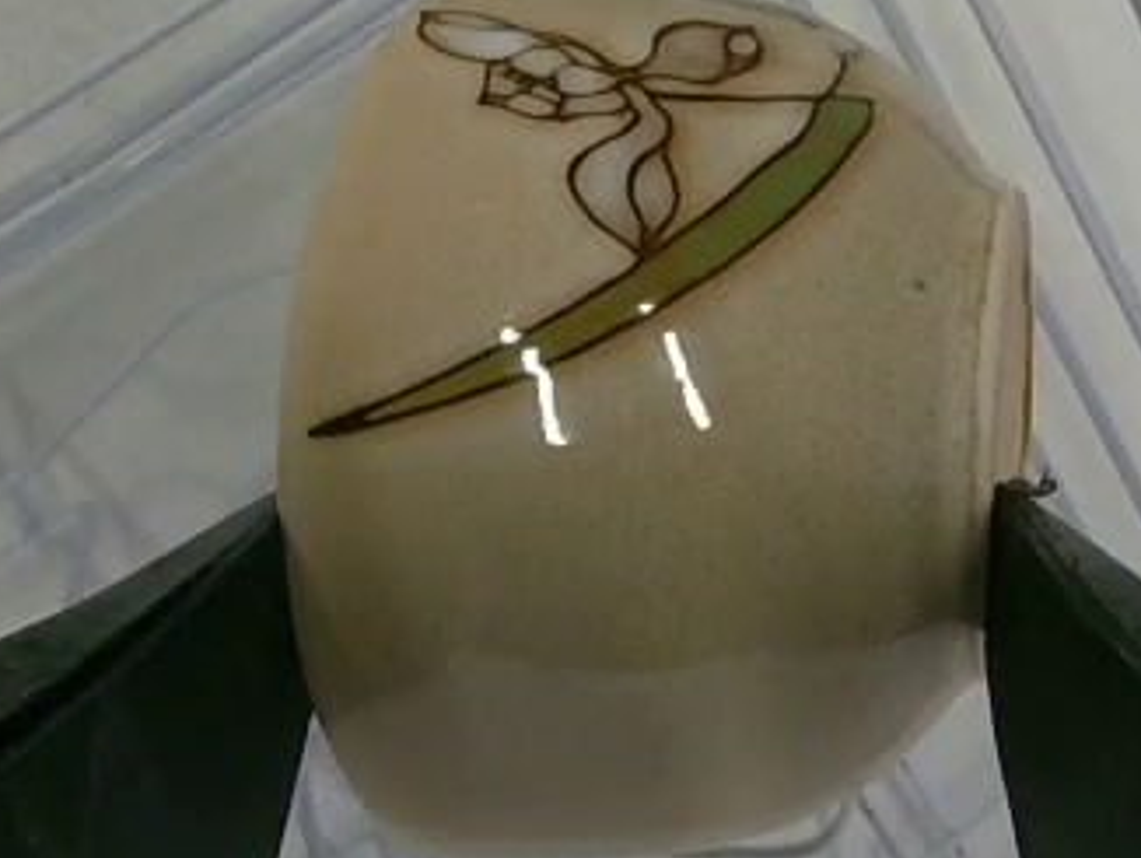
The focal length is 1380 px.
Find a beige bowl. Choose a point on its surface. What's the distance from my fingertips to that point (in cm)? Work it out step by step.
Where the fingertips would meet: at (650, 525), depth: about 14.9 cm
Beige bowl: at (659, 358), depth: about 12.9 cm
Forward = object depth - fingertip depth = 12.9 - 14.9 = -2.0 cm
Right of the fingertips: about 0.2 cm
Down from the fingertips: about -1.8 cm
Total distance = sqrt(forward^2 + right^2 + down^2) = sqrt((-2.0)^2 + 0.2^2 + (-1.8)^2) = 2.7 cm
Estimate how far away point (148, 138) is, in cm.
25.9
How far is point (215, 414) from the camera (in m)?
0.274
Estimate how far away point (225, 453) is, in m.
0.277
